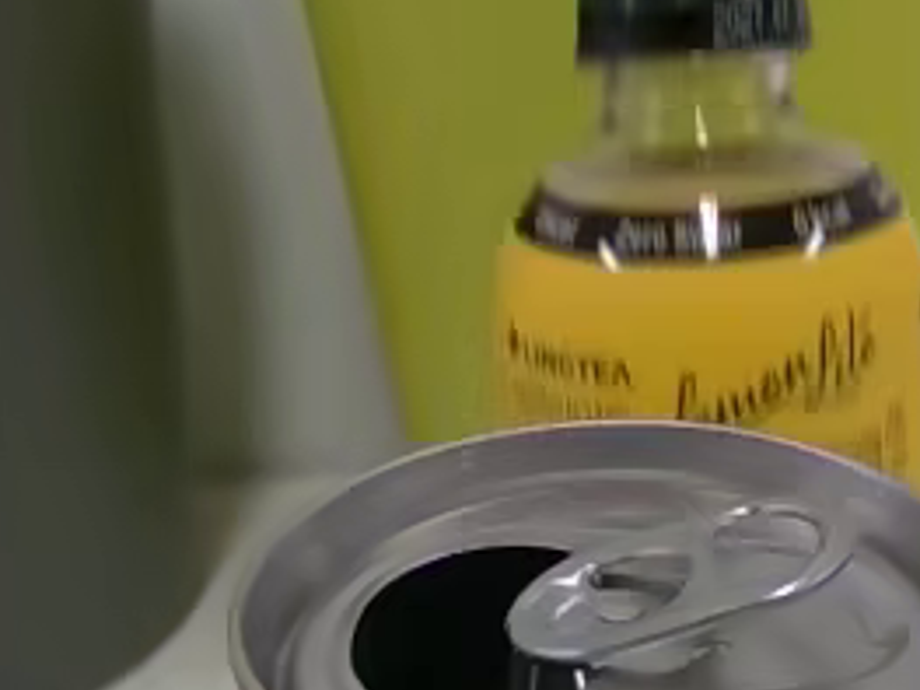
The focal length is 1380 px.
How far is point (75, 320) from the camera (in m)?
0.357
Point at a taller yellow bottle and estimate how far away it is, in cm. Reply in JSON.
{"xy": [701, 239], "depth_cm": 17.0}
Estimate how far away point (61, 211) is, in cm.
34.7
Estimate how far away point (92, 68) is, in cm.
35.0
